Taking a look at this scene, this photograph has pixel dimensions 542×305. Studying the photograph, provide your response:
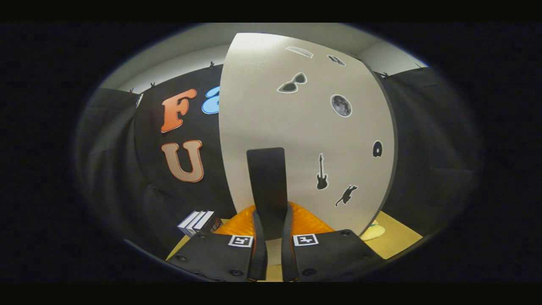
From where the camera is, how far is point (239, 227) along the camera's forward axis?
9.7cm

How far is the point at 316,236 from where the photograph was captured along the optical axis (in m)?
0.077

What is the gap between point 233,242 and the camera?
72 mm

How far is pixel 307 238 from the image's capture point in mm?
75

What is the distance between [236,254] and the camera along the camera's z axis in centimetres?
6.0

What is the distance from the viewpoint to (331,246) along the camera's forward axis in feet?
0.209

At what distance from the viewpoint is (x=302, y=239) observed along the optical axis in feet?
0.244

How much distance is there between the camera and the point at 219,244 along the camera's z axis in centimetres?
6.8

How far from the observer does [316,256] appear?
0.057 meters
